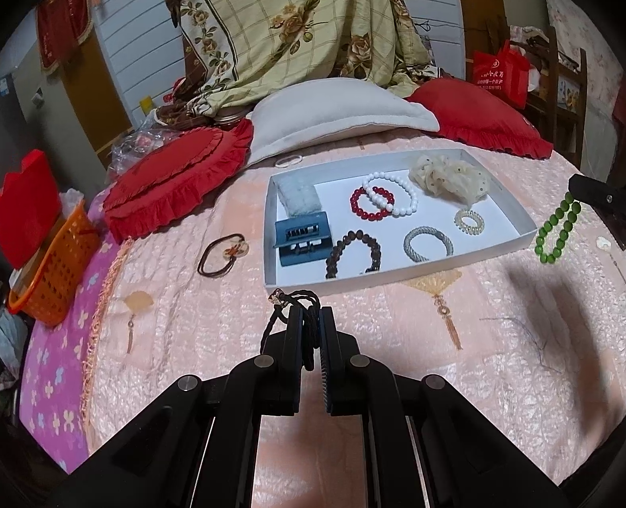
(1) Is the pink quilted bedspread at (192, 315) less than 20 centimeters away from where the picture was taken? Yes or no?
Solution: No
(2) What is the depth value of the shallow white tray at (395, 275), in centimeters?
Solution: I'd say 23.0 centimeters.
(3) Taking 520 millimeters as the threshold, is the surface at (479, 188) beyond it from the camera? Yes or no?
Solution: No
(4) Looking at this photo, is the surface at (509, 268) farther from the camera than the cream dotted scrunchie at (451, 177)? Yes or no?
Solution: No
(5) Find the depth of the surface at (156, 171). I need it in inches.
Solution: I'd estimate 14.8 inches.
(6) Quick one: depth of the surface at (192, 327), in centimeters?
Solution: It's roughly 24.6 centimeters from the lens.
